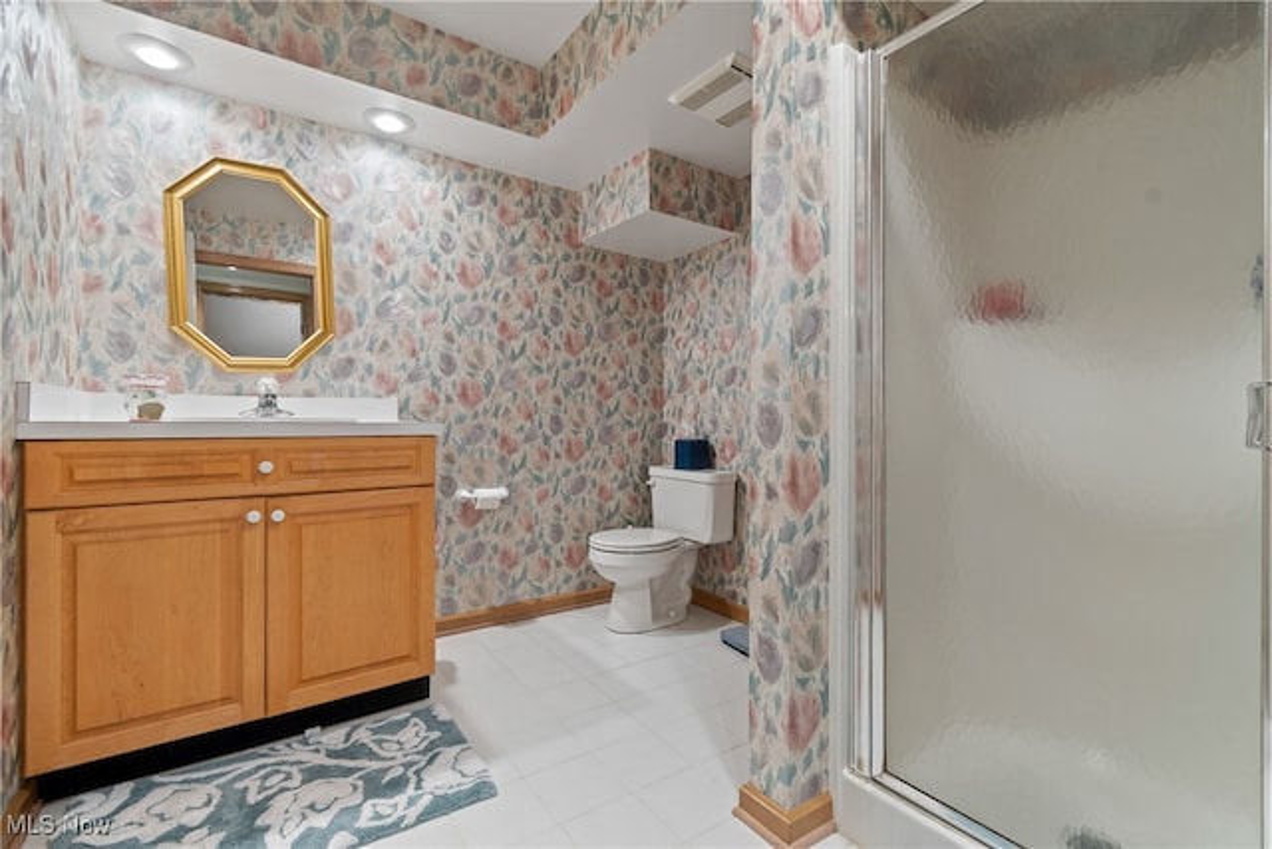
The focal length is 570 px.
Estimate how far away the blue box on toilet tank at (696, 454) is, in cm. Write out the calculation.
Opposite edges: (672, 454), (714, 454)
Actual size: about 20.8 cm
Size in pixels = 714 - 672 = 42 px
Depth = focal length * actual size / size in pixels = 570 * 20.8 / 42 = 282.3 cm
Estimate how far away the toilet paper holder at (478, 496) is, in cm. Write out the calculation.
Opposite edges: (454, 499), (509, 496)
Actual size: about 24.7 cm
Size in pixels = sqrt((509 - 454)^2 + (499 - 496)^2) = 55 px
Depth = focal length * actual size / size in pixels = 570 * 24.7 / 55 = 256.0 cm
